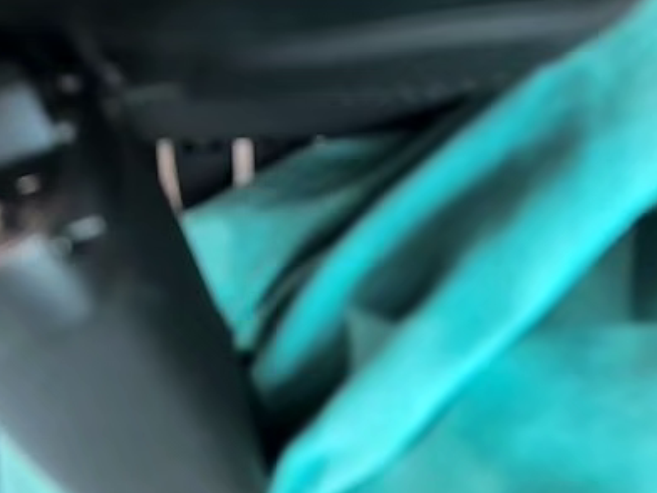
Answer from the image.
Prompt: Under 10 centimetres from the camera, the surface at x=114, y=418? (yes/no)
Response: Yes.

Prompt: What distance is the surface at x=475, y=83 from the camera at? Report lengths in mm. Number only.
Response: 68

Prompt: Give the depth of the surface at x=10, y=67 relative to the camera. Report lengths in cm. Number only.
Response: 4.8

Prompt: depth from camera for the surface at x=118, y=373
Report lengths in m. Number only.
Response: 0.057

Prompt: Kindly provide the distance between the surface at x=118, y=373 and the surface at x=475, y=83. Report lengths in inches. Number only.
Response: 2.3

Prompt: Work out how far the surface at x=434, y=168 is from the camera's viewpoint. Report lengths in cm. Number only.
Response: 8.6

